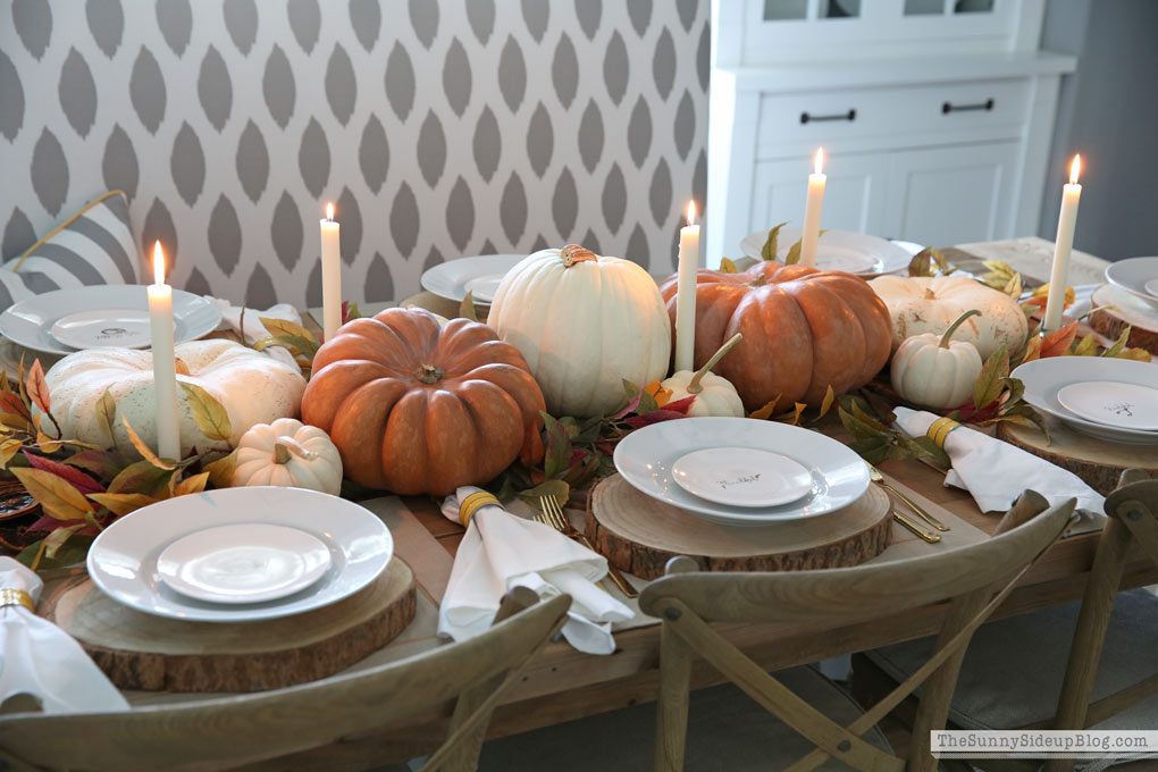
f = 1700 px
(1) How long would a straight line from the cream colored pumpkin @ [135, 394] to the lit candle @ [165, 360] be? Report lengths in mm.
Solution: 97 mm.
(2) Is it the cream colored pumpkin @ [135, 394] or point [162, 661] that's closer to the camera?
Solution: Point [162, 661].
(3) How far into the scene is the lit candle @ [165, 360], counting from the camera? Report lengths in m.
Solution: 1.665 m.
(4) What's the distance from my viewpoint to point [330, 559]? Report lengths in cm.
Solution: 157.0 cm.
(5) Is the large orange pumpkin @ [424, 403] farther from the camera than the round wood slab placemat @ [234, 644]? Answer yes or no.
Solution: Yes.
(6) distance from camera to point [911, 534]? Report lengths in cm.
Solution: 174.1 cm.
